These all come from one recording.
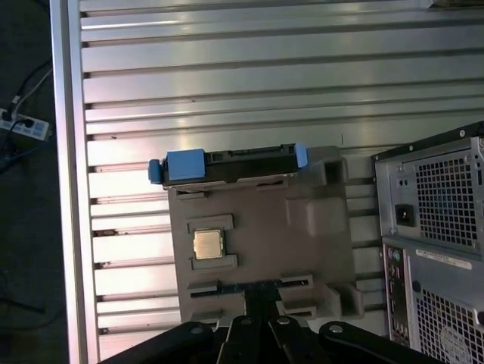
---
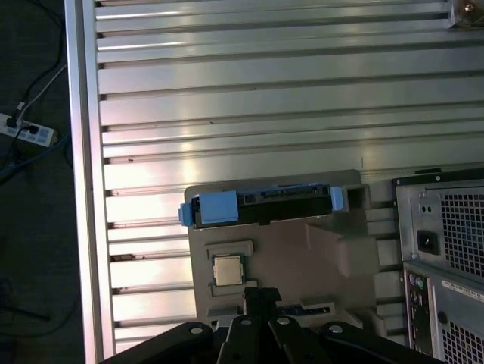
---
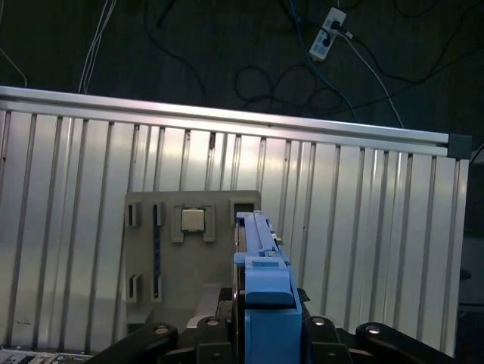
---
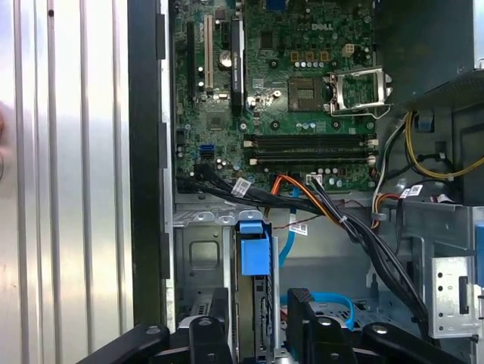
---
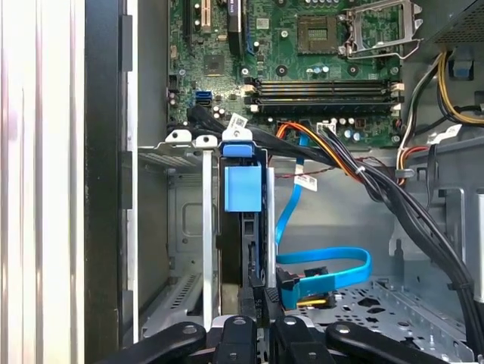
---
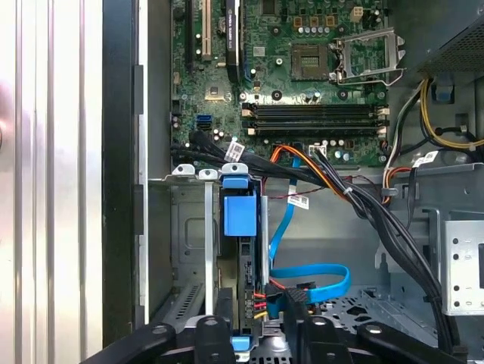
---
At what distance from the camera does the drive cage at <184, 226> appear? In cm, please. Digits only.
35.5

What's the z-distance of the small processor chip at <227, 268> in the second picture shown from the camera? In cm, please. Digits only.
34.7

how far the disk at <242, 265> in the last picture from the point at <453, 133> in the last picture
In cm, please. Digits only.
30.7

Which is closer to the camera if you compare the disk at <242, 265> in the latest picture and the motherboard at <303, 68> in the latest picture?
disk

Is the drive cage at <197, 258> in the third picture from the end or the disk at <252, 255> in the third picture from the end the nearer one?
disk

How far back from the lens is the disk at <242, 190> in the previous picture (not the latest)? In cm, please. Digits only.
17.3

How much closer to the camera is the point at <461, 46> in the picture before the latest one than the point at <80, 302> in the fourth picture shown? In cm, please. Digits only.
7.9

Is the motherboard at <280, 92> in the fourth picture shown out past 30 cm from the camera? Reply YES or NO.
YES

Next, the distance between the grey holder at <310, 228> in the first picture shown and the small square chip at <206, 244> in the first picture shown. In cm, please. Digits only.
15.6

